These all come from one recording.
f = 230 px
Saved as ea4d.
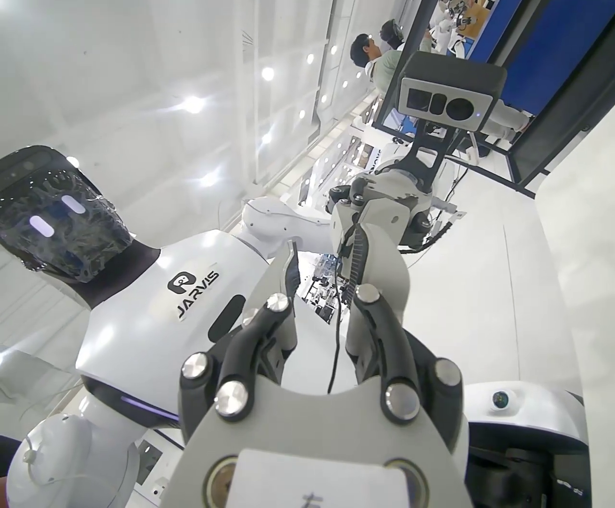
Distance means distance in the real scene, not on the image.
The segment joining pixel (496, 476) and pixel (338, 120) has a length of 725 cm.
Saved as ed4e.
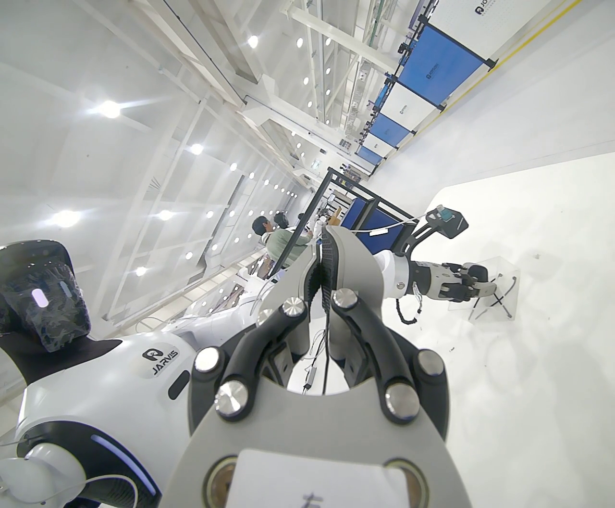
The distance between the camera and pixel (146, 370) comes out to 39 cm.
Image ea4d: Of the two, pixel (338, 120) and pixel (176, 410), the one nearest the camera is pixel (176, 410).
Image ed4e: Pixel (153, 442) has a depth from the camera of 34 cm.
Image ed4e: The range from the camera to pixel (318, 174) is 617 cm.
